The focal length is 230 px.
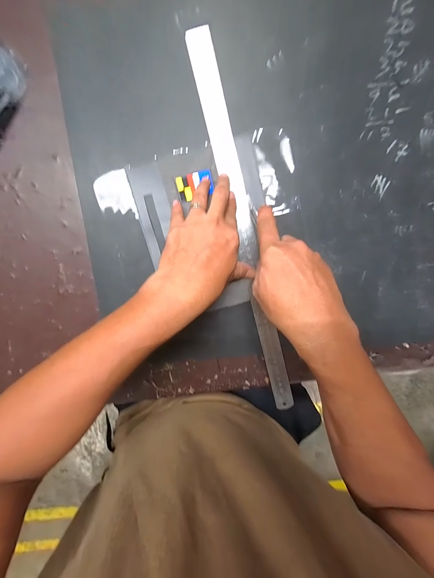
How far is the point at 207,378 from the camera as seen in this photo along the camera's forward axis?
372 millimetres

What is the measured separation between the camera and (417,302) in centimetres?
33.9

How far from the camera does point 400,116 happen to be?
0.304 m

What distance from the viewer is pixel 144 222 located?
326 millimetres

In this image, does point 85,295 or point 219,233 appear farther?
point 85,295

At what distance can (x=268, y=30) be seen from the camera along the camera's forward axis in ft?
0.939

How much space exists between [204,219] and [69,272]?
0.221 meters

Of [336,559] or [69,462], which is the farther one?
[69,462]

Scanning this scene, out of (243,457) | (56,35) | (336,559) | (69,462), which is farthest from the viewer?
(69,462)

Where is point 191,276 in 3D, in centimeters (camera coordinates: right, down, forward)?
(-2.5, -1.3, 23.2)

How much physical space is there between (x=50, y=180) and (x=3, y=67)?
13.4 centimetres

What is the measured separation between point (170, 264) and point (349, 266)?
0.255m

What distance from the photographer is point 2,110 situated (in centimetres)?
29.4

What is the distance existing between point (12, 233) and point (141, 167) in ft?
0.670

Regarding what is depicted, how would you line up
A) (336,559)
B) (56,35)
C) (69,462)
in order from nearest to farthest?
(336,559) → (56,35) → (69,462)

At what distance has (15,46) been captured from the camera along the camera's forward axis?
0.951 feet

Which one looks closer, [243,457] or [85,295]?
[243,457]

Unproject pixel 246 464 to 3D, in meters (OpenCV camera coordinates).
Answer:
(0.031, 0.187, 0.249)

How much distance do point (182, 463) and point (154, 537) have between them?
68 mm

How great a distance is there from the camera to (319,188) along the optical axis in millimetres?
319

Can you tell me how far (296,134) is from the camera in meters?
0.311

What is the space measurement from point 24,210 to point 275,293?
0.355m

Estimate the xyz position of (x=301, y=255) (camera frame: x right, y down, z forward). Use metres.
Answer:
(0.084, -0.033, 0.233)
